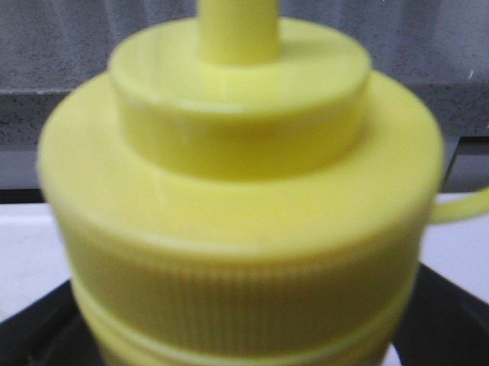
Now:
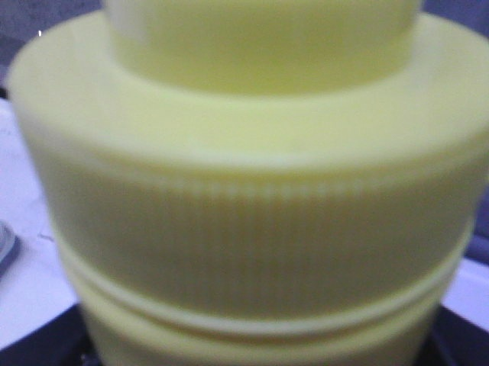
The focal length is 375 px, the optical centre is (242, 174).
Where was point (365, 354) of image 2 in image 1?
on the gripper
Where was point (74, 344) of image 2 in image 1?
on the gripper
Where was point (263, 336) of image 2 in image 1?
out of view
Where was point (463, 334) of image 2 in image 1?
on the gripper
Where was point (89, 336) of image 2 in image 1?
on the gripper
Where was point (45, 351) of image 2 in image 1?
on the gripper
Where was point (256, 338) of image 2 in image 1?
out of view
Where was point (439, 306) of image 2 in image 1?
on the gripper
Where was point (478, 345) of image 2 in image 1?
on the gripper
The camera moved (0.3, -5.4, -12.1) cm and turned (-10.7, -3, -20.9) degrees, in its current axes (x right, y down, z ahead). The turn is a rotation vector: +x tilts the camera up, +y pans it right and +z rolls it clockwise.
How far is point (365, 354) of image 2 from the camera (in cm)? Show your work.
Match in image 1: it moves with the camera, so can't triangulate
Depth by eye ≈ 6.4 cm
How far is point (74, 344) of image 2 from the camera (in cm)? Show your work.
Match in image 1: it moves with the camera, so can't triangulate
Depth by eye ≈ 6.6 cm
